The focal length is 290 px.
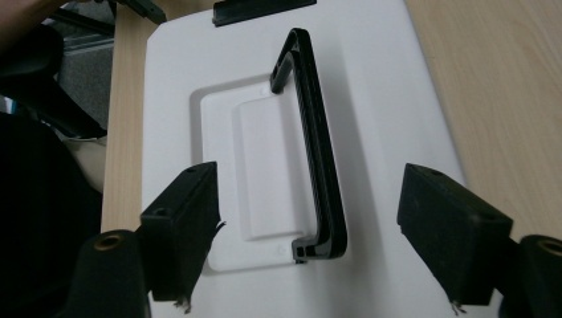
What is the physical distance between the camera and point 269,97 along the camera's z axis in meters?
0.171

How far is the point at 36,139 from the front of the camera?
0.402m

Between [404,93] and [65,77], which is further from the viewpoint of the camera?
[65,77]

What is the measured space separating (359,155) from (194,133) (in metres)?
0.098

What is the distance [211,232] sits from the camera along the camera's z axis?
93mm

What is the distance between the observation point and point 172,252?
0.069 m

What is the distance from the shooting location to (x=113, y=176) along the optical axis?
13.41 inches

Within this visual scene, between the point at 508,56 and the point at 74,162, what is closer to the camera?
the point at 508,56

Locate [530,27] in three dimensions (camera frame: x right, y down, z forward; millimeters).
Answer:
(265, -140, 304)

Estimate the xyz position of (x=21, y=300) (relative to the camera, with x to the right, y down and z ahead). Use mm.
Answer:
(-304, 166, 337)

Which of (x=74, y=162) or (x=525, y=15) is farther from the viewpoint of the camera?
(x=74, y=162)

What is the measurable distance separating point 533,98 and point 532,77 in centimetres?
2.4

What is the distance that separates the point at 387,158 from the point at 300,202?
1.99 inches

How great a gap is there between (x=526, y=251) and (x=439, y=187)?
0.076 ft

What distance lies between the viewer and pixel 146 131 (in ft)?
0.587

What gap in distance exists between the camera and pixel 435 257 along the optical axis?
0.080 m

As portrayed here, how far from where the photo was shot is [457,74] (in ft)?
0.995

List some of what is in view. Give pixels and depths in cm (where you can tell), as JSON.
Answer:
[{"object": "handle", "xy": [314, 133], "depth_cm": 12.0}, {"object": "latch", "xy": [261, 9]}]
